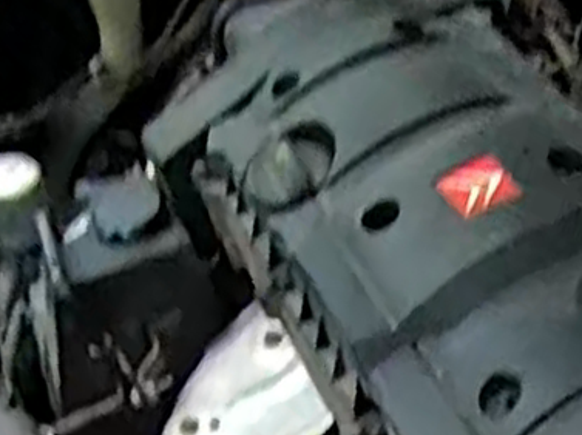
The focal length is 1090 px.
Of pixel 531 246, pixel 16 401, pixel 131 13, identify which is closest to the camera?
pixel 531 246

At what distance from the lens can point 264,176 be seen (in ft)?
2.232

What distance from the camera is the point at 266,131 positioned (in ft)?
2.309

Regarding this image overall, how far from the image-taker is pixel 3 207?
87.0cm

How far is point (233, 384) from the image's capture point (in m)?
0.744

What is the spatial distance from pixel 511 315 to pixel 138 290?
11.77 inches

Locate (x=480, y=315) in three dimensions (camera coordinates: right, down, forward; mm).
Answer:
(95, 49, 544)

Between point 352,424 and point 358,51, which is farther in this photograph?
point 358,51

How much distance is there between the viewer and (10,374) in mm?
716

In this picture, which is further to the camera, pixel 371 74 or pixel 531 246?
pixel 371 74

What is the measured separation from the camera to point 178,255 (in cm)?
75.5

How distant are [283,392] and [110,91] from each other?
0.432 metres

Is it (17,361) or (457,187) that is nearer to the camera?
(457,187)

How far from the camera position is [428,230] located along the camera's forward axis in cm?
57.5

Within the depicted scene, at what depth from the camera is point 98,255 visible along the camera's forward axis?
0.734m

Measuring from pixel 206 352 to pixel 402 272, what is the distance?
0.248 meters

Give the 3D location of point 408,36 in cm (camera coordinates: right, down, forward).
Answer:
(7.8, -12.1, 72.8)

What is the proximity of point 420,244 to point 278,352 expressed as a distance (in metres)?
0.211

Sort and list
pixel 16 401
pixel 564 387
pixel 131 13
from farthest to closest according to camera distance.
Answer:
pixel 131 13 > pixel 16 401 > pixel 564 387

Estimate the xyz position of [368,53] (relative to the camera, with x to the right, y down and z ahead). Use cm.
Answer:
(5.1, -10.8, 71.7)

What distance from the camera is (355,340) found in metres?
0.566

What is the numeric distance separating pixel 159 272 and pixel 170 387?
0.081 metres

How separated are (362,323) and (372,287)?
1.9 cm
